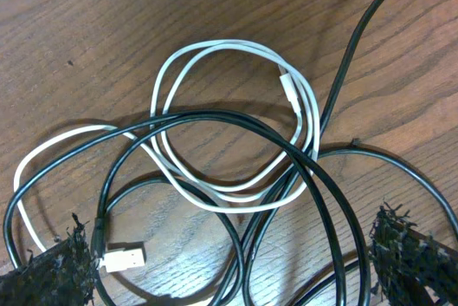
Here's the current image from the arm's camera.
- the small white plug at (119,259) horizontal side vs hand: Left
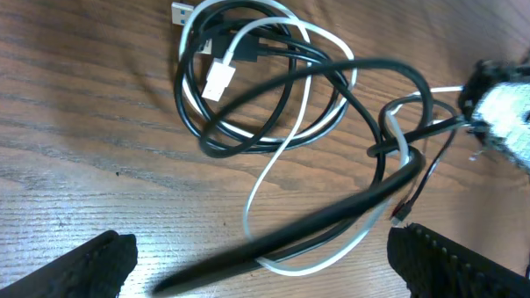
- the white plug at (220,72) horizontal side vs hand: Left
